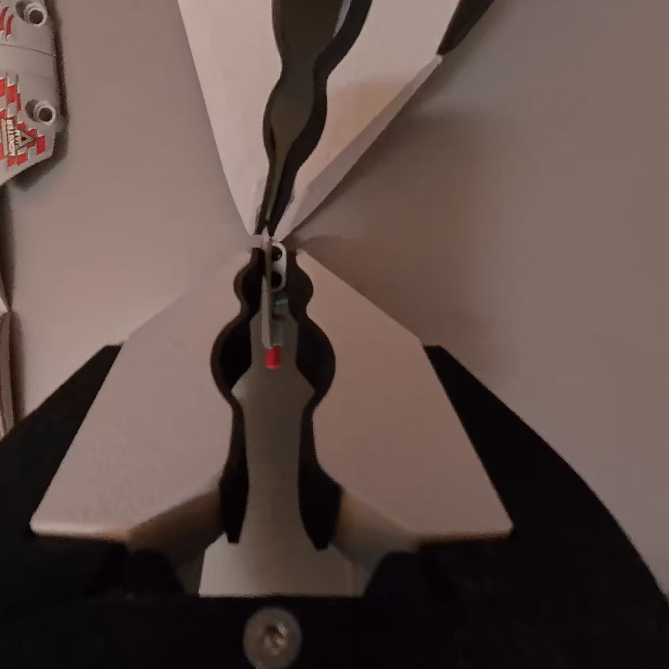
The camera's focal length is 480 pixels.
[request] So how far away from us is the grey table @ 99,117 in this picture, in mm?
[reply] Approximately 155 mm.
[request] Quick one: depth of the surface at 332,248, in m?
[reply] Approximately 0.171 m.
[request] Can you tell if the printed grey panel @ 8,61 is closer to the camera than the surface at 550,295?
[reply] Yes.
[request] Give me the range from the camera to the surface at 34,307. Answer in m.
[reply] Approximately 0.157 m.
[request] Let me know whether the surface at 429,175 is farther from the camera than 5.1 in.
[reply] Yes.
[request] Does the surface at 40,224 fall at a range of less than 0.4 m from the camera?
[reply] Yes.
